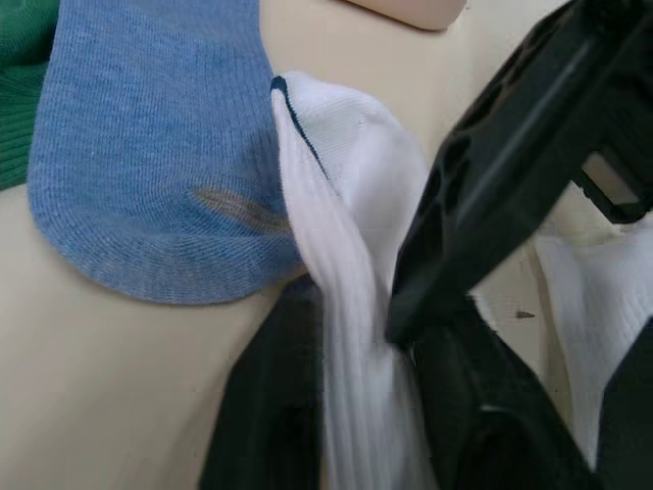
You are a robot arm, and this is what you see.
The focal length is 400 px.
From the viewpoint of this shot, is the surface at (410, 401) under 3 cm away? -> No.
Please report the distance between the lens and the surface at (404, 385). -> In camera coordinates, the surface at (404, 385) has a depth of 7.3 cm.
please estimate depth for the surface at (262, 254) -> From the lens, the surface at (262, 254) is about 9.7 cm away.
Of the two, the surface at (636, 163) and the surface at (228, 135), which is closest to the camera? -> Of the two, the surface at (636, 163) and the surface at (228, 135), the one nearest the camera is the surface at (636, 163).
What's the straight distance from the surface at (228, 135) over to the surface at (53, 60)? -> distance from the surface at (228, 135) to the surface at (53, 60) is roughly 4.8 cm
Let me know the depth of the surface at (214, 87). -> In camera coordinates, the surface at (214, 87) has a depth of 13.1 cm.
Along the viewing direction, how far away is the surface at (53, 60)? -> The z-distance from the camera to the surface at (53, 60) is 10.5 cm.
